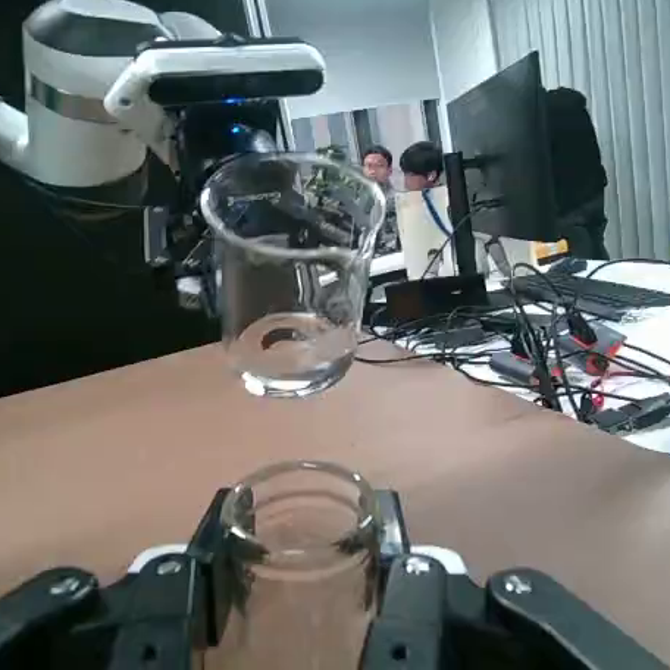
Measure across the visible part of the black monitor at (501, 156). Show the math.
True size ≈ 30.6 cm
Edges: (494, 76), (509, 235)
Apparent size = √((509 − 494)² + (235 − 76)²) = 160 px
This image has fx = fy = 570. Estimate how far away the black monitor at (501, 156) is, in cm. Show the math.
Distance = focal length × true size / apparent size = 570 × 30.6 / 160 = 109.0 cm
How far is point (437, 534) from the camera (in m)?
0.46
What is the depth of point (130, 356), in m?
1.30
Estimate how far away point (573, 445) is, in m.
0.55
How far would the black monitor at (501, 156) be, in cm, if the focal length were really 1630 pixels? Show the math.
Distance = focal length × true size / apparent size = 1630 × 30.6 / 160 = 311.7 cm
